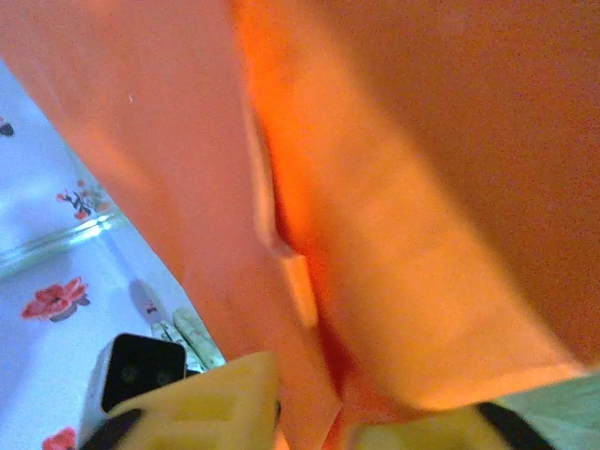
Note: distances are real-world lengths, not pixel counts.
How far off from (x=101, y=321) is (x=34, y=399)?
6.25 inches

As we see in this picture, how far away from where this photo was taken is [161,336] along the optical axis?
0.532 m

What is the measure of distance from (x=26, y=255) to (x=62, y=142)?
277mm

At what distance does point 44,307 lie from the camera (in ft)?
2.311

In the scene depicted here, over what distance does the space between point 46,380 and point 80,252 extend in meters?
0.261

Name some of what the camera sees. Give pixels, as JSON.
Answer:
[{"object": "paper", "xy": [422, 187]}]

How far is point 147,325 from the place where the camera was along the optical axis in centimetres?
72.6

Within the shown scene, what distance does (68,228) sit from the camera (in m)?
0.782

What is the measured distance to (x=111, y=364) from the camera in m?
0.188

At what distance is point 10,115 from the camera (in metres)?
0.552

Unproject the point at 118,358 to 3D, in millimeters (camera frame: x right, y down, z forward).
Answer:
(-97, 70, 190)

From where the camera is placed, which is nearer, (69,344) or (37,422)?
(37,422)

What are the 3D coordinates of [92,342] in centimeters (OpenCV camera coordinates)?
(-40.0, 22.3, 68.8)

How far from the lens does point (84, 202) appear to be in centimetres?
76.1

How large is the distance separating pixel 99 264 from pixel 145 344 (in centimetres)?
67.2

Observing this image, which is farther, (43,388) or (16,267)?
(16,267)

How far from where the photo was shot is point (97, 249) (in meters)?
0.795

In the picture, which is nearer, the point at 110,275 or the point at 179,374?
the point at 179,374
